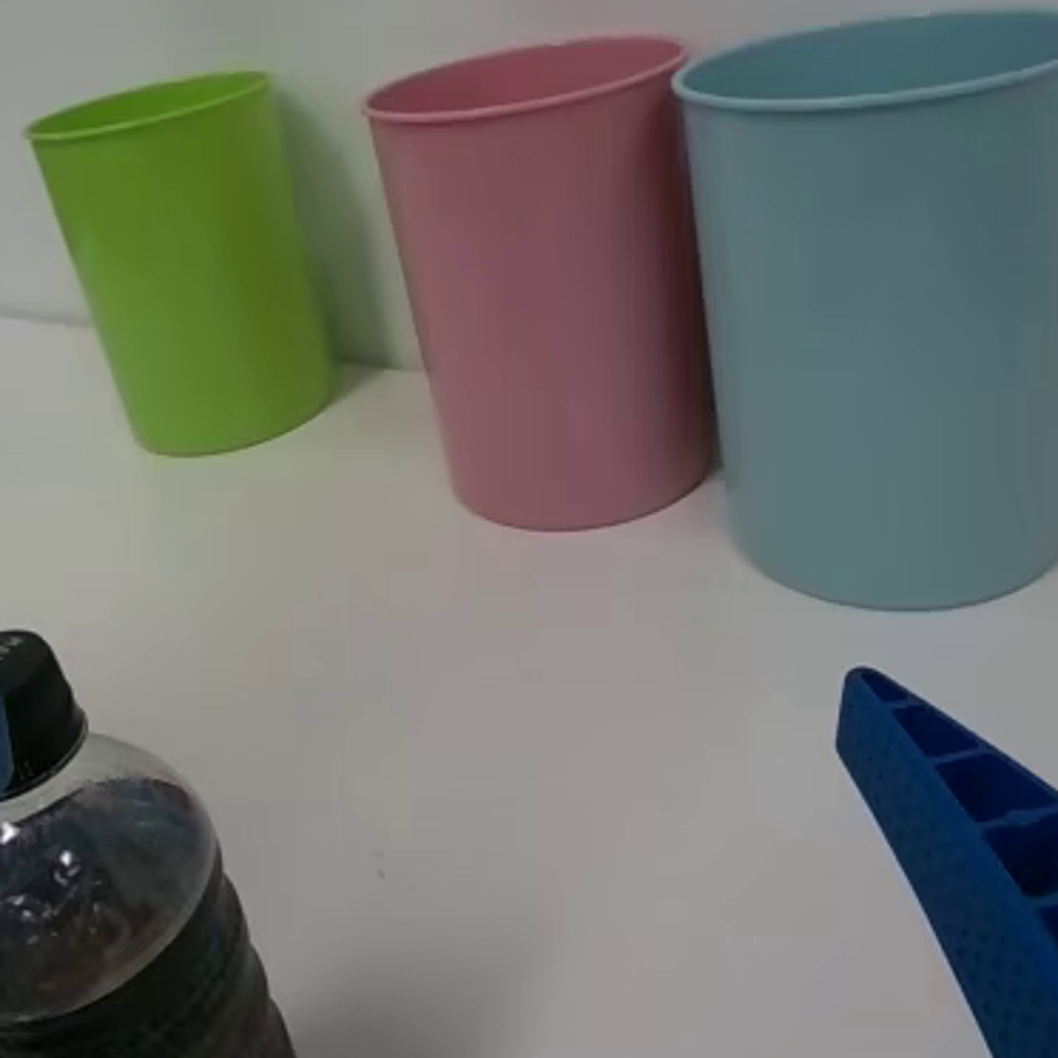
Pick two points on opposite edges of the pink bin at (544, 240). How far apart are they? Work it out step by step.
Real size ≈ 26.6 cm
Opposite edges: (521, 49), (592, 524)
Apparent size = sqrt((592 - 521)^2 + (524 - 49)^2) = 480 px
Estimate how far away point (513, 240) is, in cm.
51.4
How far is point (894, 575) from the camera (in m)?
0.467
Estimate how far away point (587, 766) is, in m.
0.428
